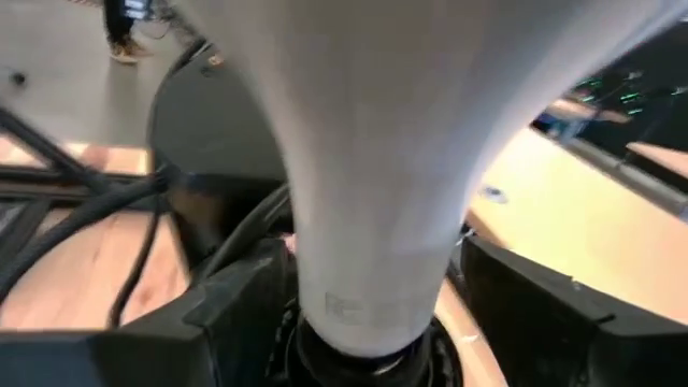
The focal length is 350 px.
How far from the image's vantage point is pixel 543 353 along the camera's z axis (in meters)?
0.070

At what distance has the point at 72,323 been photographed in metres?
0.359

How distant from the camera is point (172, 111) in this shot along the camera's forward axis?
138mm

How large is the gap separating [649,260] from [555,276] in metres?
0.846

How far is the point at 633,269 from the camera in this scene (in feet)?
2.105

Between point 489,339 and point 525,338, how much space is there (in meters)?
0.016

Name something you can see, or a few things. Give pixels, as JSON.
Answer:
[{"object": "lightbulb", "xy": [366, 161]}]

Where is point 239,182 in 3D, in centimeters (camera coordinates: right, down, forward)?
(-4.0, -0.4, 13.4)

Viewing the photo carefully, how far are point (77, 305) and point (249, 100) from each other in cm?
37.1

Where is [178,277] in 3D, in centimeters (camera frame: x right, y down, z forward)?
(-20.9, 10.8, 44.3)

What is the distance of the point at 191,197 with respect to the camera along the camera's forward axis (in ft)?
0.462

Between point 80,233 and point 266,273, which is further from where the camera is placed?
point 80,233

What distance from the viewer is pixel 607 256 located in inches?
25.90

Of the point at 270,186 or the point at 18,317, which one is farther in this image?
the point at 18,317

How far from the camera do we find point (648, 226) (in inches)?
33.44

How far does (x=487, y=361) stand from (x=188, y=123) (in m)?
0.480

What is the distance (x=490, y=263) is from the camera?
8.8 cm

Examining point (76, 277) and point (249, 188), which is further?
point (76, 277)
